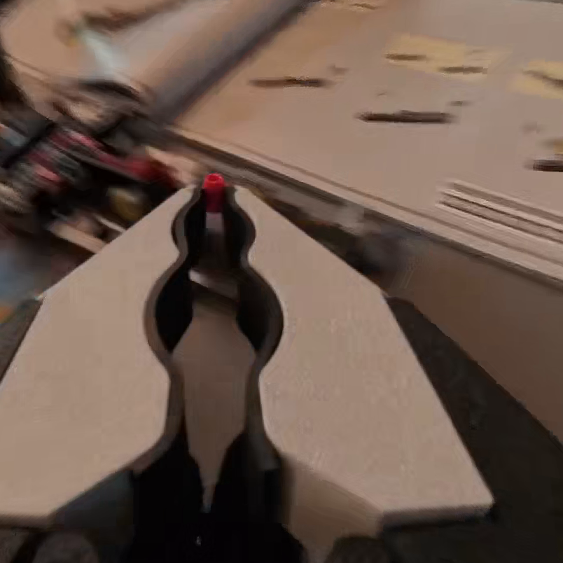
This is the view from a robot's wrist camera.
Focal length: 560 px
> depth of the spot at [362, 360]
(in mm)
86 millimetres
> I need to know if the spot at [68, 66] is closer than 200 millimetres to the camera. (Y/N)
N
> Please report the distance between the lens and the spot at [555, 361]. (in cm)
21.2 centimetres
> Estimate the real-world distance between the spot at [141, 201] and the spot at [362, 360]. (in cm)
19.3 centimetres
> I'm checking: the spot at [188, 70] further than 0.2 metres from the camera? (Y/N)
Y
